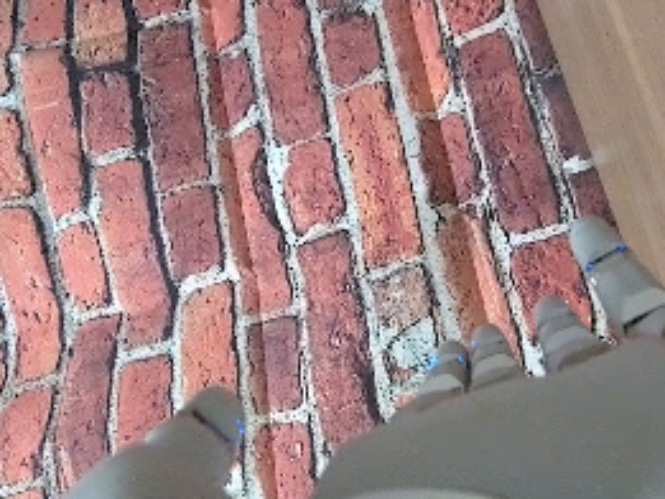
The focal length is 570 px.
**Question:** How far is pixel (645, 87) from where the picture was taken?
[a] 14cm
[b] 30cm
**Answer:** b

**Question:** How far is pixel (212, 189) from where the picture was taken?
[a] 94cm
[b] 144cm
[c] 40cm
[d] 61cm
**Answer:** d

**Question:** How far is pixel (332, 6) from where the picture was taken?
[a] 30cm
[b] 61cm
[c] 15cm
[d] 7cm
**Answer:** b

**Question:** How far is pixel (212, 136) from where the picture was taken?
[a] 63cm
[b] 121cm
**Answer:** a

